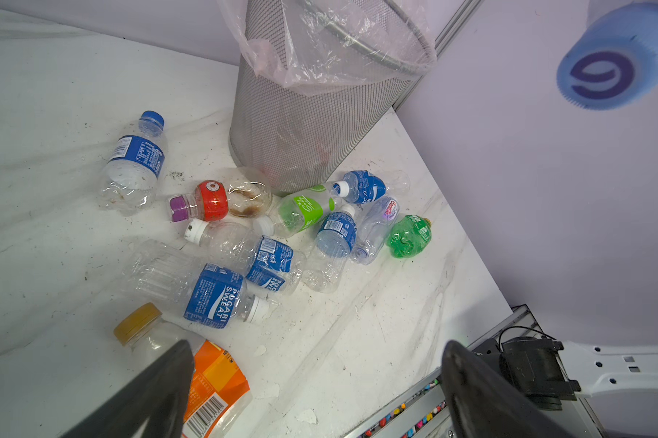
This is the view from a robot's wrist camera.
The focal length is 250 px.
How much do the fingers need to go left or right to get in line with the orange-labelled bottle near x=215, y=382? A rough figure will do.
Approximately 11 centimeters to the left.
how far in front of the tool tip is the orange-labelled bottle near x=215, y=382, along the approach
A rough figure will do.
11 centimeters more.
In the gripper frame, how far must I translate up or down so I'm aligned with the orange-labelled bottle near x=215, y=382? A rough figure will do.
You need 19 centimeters down.
